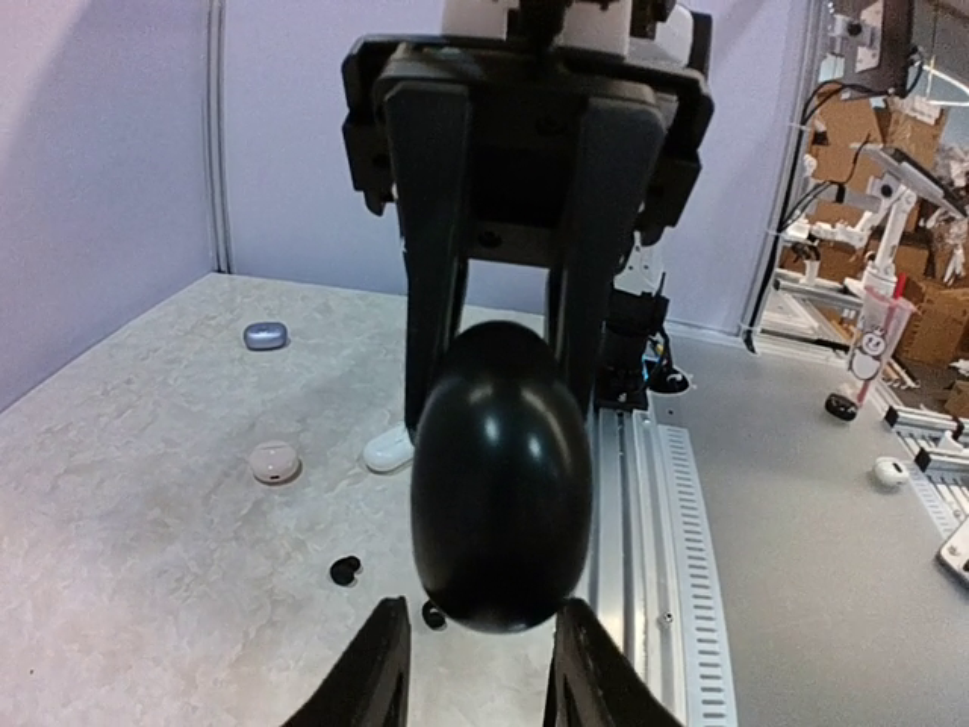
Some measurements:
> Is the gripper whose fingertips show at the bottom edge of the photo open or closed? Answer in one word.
Open
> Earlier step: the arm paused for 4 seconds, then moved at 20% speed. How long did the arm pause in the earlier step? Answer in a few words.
4 seconds
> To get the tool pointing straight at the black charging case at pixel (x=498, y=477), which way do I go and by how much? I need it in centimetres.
0.2cm right / 4.9cm up
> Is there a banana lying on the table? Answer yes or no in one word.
No
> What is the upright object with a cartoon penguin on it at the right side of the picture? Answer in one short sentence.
It is a clear cup.
